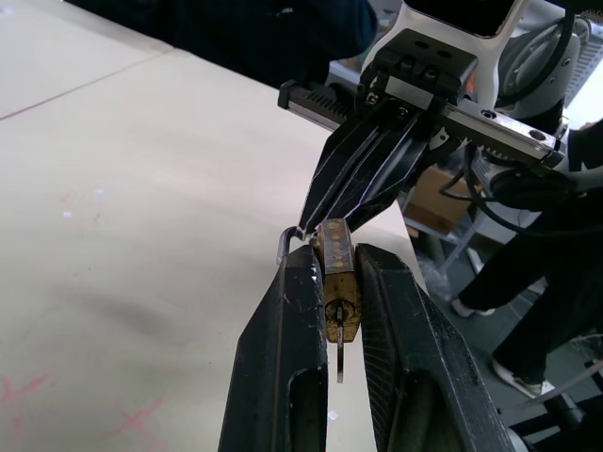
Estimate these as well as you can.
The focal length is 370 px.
How much distance separates the camera from the small brass padlock seen at (336, 273)? (in inches) Format: JSON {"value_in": 3.5}
How much distance separates the camera from the spot at pixel (34, 372)? (in inches) Format: JSON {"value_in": 6.1}
How much distance separates the camera from the spot at pixel (15, 120)? (in inches) Format: JSON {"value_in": 11.6}
How much distance separates the camera from the spot at pixel (4, 110)? (in inches) Format: JSON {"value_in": 11.7}
How much distance separates the camera from the spot at pixel (392, 194)? (in inches) Format: JSON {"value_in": 5.2}
